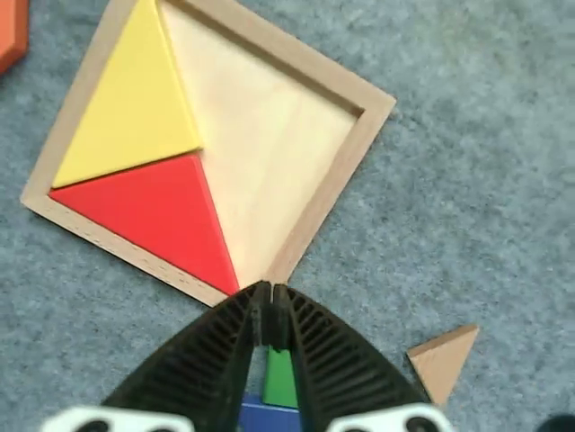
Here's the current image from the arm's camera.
How far off is the tray seen at x=331, y=184 from whoever took this picture? Reply in plain English.
The depth of the tray seen at x=331, y=184 is 17.6 cm.
Give me the depth of the yellow triangle seen at x=131, y=107. Reply in plain English.
The estimated depth of the yellow triangle seen at x=131, y=107 from the camera is 17.0 cm.
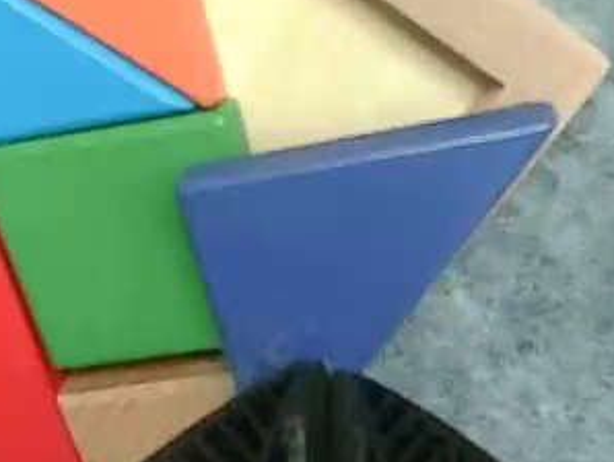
How far off is the dark blue triangle seen at x=340, y=240 from whoever took this picture? Reply in plain English.
The depth of the dark blue triangle seen at x=340, y=240 is 11.7 cm.
Give me the depth of the green square seen at x=106, y=240. Reply in plain English.
The estimated depth of the green square seen at x=106, y=240 from the camera is 13.0 cm.
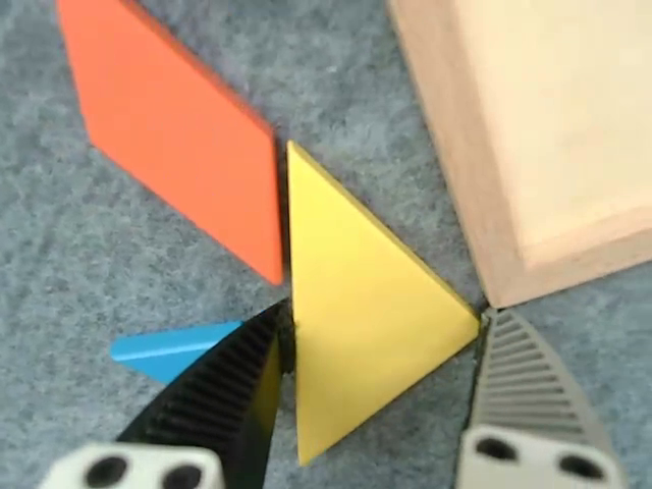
How far off is the surface at x=265, y=402 from whoever took this picture? Reply in plain English.
The depth of the surface at x=265, y=402 is 10.1 cm.
Give me the depth of the orange parallelogram seen at x=174, y=133. Reply in plain English.
The estimated depth of the orange parallelogram seen at x=174, y=133 from the camera is 8.7 cm.
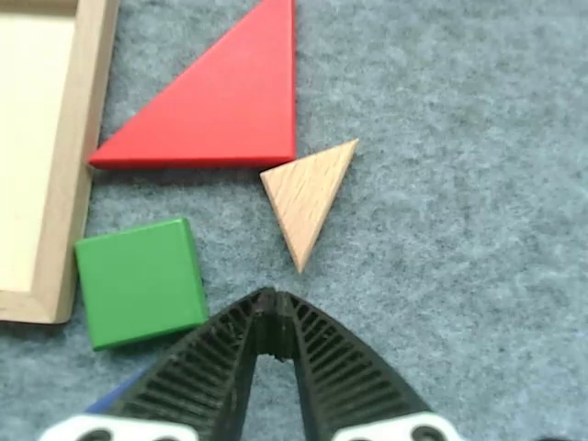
How far off is the surface at x=334, y=140 from whoever took this picture? Reply in plain English.
The depth of the surface at x=334, y=140 is 14.5 cm.
Give me the depth of the wood-coloured triangle seen at x=308, y=193. Reply in plain English.
The estimated depth of the wood-coloured triangle seen at x=308, y=193 from the camera is 13.1 cm.
